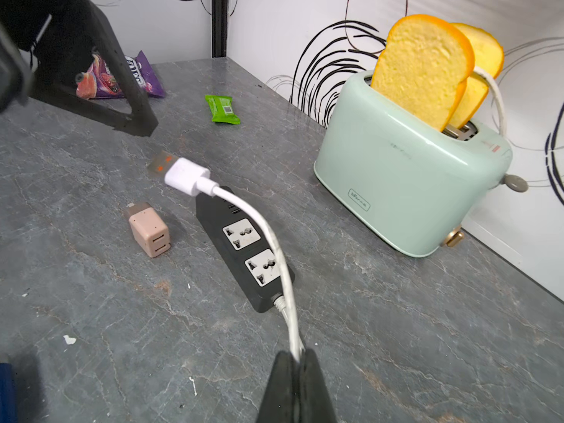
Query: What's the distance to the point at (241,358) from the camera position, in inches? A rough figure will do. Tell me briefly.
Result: Measured from the camera, the point at (241,358) is 10 in away.
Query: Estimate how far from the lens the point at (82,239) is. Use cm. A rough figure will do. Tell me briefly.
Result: The estimated depth of the point at (82,239) from the camera is 30 cm.
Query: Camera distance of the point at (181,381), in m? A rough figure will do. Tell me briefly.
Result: Measured from the camera, the point at (181,381) is 0.23 m away.
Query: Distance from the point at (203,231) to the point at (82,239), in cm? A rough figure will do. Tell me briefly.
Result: The 3D distance between the point at (82,239) and the point at (203,231) comes to 13 cm.
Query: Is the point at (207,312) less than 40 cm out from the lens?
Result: Yep.
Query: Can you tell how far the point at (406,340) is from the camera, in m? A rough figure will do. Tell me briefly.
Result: The point at (406,340) appears at a camera distance of 0.29 m.
